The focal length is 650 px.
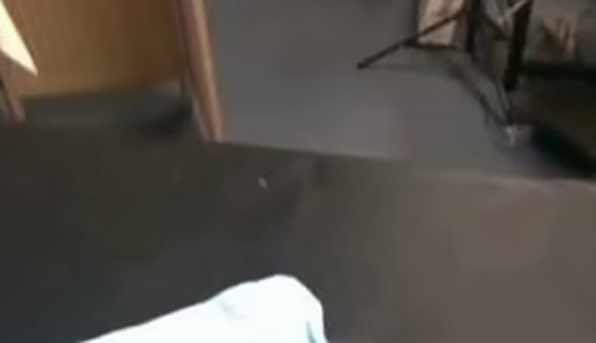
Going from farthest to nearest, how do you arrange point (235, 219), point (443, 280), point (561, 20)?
point (561, 20), point (235, 219), point (443, 280)

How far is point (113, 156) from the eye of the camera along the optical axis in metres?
0.39

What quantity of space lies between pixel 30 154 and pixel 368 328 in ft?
0.77

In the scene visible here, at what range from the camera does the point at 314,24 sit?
2.58 meters

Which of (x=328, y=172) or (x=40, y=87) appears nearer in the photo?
(x=328, y=172)

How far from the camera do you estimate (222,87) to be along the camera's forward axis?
2.18 meters

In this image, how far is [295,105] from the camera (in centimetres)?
207.5

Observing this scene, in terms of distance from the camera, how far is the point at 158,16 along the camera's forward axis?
1887mm

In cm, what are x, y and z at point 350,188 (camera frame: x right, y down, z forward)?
(3.0, 1.0, 36.3)

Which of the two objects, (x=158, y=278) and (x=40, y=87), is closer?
(x=158, y=278)

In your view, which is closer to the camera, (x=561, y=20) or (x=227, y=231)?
(x=227, y=231)

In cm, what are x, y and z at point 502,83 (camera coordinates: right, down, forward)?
(65.6, -28.0, 207.6)

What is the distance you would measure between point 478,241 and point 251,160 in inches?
5.54

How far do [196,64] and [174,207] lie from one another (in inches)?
44.33

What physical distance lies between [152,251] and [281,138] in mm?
1603

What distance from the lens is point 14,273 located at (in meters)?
0.32

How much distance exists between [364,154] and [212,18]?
1.08 metres

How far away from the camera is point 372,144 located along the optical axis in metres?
1.88

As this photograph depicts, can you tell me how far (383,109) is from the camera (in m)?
2.04

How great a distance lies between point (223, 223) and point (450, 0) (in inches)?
83.48

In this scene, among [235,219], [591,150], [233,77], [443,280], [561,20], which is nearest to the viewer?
[443,280]

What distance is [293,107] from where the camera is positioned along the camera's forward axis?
206.3 centimetres

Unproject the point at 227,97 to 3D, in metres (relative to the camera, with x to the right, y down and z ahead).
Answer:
(-0.216, -0.228, 2.129)
